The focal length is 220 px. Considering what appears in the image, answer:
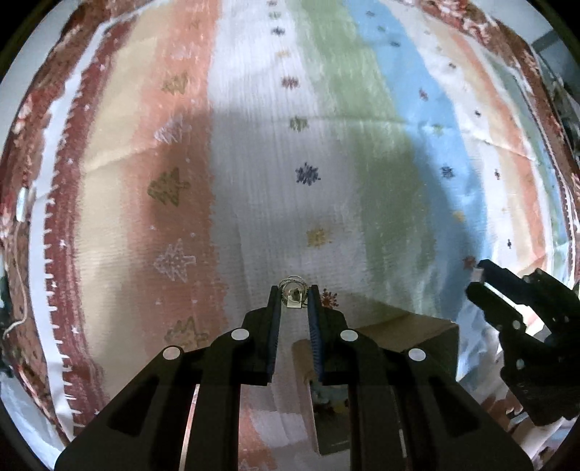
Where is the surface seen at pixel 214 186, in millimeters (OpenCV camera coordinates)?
(-72, -48, 190)

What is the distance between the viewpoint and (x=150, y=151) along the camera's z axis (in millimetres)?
183

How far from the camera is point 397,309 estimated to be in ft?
0.684

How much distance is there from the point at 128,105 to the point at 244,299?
271 millimetres

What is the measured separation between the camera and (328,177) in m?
0.205

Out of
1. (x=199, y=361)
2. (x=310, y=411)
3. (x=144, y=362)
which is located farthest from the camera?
(x=144, y=362)

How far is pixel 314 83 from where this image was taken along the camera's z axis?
0.690 feet

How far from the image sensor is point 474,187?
9.00 inches

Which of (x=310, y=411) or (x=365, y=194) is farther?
(x=365, y=194)

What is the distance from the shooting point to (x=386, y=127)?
0.716 feet

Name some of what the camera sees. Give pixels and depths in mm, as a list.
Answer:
- open cardboard box (417, 333): 153 mm
- striped bedspread (254, 145): 198 mm

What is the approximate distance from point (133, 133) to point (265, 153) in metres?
0.159

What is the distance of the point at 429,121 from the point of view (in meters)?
0.227

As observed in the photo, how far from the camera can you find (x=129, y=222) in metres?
0.176

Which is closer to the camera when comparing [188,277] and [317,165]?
[188,277]

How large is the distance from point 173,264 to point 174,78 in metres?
0.221

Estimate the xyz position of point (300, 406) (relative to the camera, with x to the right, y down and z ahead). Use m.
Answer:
(0.007, 0.171, 0.181)

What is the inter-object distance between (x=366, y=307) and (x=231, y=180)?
0.176 m
